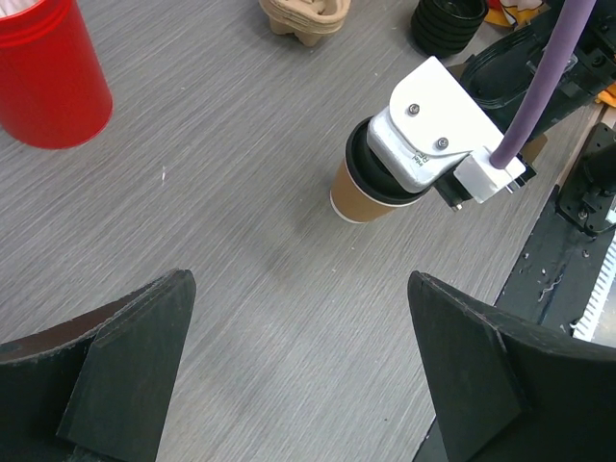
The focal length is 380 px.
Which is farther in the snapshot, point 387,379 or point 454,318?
point 387,379

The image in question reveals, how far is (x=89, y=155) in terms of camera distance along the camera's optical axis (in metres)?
0.377

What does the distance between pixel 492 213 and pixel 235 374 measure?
36.8 centimetres

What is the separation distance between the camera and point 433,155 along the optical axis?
0.545ft

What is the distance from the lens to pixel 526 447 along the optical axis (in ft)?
0.244

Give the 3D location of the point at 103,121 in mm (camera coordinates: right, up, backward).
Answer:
(-211, 115, -386)

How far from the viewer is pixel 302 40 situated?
0.481m

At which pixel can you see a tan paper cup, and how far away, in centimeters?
[348, 192], 36.6 centimeters

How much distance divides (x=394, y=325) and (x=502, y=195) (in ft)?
0.795

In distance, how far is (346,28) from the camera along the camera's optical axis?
519 millimetres

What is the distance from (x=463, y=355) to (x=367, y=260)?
0.321 meters

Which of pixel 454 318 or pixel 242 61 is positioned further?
pixel 242 61

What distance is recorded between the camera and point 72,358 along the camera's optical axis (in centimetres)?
7.2

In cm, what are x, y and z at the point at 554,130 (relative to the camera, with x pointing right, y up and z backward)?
(37.2, 15.5, -56.5)

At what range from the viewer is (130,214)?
1.214 ft

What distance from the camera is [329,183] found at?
1.434 ft

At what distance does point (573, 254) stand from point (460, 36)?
12.88 inches

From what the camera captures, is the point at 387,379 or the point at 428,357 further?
the point at 387,379
